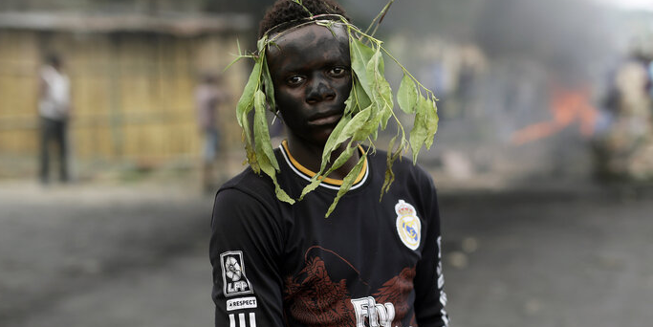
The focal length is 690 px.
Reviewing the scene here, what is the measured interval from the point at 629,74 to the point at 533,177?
7.29 m

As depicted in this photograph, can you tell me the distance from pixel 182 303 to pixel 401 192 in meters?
3.68

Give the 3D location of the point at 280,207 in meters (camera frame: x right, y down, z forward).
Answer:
(-0.11, 0.10, 1.63)

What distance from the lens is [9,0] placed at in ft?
52.4

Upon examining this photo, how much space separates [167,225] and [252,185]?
21.5 ft

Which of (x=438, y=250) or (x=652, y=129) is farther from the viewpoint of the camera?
(x=652, y=129)

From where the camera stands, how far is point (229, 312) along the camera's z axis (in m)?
1.60

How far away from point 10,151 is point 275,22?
13952mm

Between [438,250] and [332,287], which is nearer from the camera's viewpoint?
[332,287]

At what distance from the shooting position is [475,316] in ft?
16.2

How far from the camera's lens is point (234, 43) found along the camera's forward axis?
44.8 feet

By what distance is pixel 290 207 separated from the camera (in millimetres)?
1644

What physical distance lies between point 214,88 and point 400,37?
10518 millimetres

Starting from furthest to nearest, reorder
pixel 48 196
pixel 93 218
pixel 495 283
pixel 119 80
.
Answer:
pixel 119 80, pixel 48 196, pixel 93 218, pixel 495 283

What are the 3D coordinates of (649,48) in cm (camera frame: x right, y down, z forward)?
(966, -345, 2081)

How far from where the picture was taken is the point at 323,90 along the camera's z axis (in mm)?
1652

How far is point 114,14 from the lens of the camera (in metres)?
15.9

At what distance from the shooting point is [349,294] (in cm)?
166

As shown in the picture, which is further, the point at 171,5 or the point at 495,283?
the point at 171,5

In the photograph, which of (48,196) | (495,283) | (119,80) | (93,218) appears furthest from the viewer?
(119,80)

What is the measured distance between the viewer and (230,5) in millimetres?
14409

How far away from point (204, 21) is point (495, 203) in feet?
25.7

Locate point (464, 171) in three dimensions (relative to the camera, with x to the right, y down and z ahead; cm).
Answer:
(254, 15, 1278)
